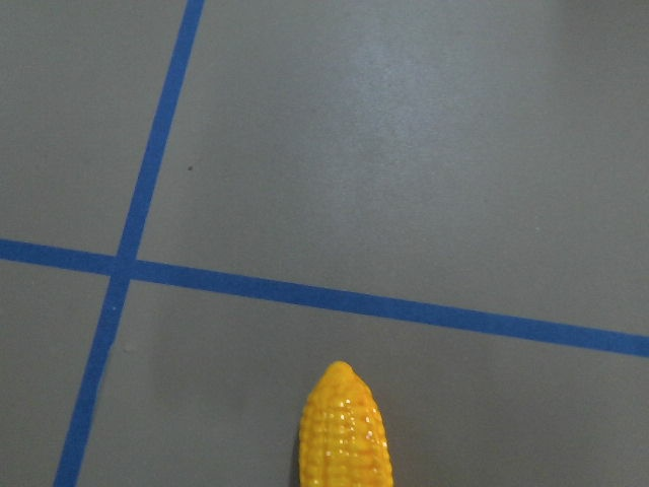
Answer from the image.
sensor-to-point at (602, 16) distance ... 274 millimetres
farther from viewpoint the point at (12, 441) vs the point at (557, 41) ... The point at (557, 41)
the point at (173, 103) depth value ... 253 millimetres
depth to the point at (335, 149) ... 247 millimetres
